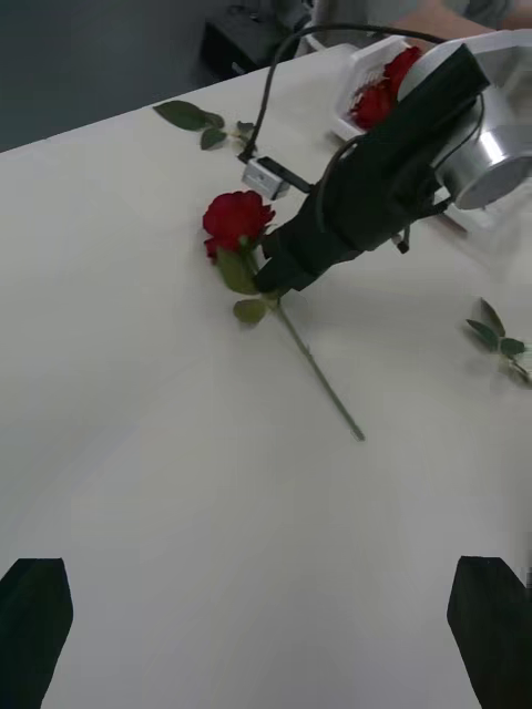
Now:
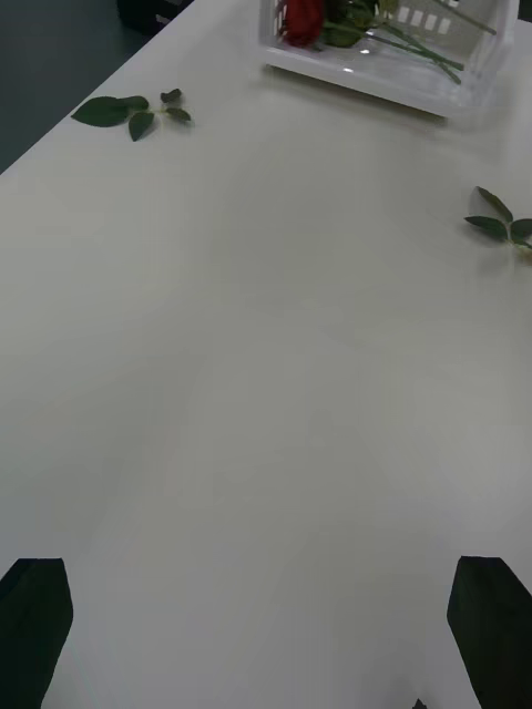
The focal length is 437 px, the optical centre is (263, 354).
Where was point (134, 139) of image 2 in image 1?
[203, 148]
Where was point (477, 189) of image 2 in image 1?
[480, 300]
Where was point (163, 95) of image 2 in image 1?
[239, 123]
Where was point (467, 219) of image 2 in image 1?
[468, 322]
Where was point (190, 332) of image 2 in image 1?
[204, 329]
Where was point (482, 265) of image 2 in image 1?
[471, 363]
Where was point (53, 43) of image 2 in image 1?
[132, 49]
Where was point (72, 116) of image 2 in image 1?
[154, 108]
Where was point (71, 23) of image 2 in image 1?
[154, 40]
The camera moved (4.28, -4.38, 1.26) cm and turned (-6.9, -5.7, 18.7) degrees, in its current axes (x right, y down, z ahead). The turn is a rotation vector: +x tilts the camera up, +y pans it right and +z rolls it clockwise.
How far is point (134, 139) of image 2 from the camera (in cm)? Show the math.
In image 1: (203, 148)
Lens distortion: small
Without the rotation = (203, 148) rotated by (6.9, 5.7, -18.7) degrees = (169, 110)
Disparity in x = 169 - 134 = 35 px
Pixels from centre = 169 - 263 = -94 px
Depth = (focal length * move right - pixels from centre * move ahead) / disparity = (437 * 4.28 - (-94) * 1.26) / 35 = (1870.36 - (-118.44)) / 35 = 1988.8 / 35 = 56.8 cm
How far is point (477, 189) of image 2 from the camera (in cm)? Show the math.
In image 1: (480, 300)
Lens distortion: small
Without the rotation = (480, 300) rotated by (6.9, 5.7, -18.7) degrees = (504, 161)
Disparity in y = 161 - 189 = -28 px
Pixels from centre = 161 - 354 = -193 px
Depth = (focal length * move down - pixels from centre * move ahead) / disparity = (437 * (-4.38) - (-193) * 1.26) / (-28) = (-1914.06 - (-243.18)) / (-28) = -1670.88 / (-28) = 59.7 cm
